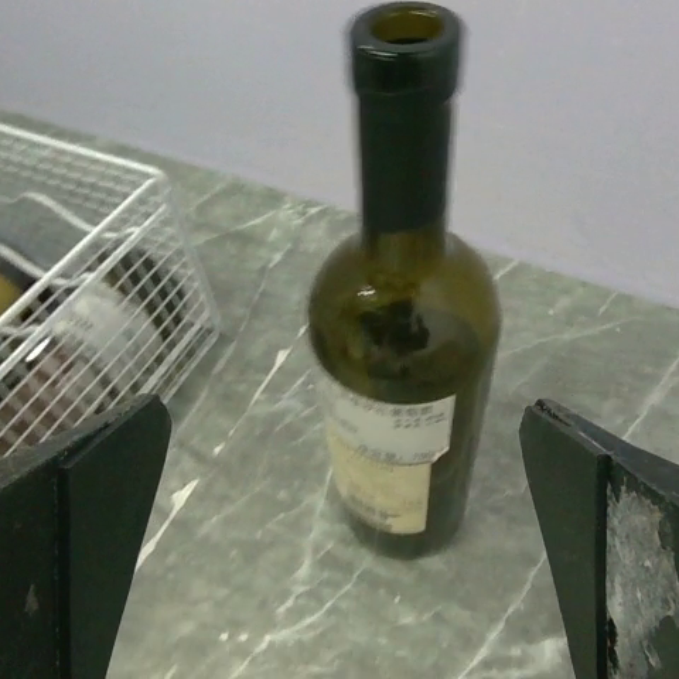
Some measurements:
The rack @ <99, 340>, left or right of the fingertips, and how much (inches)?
Probably 6.3in left.
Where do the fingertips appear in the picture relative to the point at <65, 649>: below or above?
In the picture, the fingertips are above the point at <65, 649>.
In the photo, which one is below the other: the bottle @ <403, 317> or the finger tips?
In the photo, the finger tips are below the bottle @ <403, 317>.
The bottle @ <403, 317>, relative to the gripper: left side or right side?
Right, judging by the image.
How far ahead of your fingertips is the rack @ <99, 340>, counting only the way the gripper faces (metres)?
The rack @ <99, 340>: 0.158m.
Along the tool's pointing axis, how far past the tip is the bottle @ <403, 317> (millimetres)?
Still 56mm.
